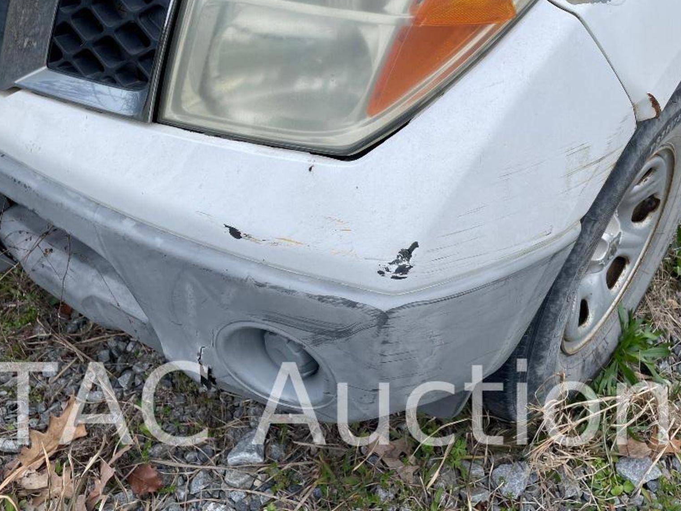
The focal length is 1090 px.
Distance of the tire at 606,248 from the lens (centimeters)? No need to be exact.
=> 180 cm
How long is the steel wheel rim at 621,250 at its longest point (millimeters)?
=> 389 mm
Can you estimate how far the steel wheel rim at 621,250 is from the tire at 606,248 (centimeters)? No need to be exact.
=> 9 cm
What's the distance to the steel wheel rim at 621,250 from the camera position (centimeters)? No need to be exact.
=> 188 cm
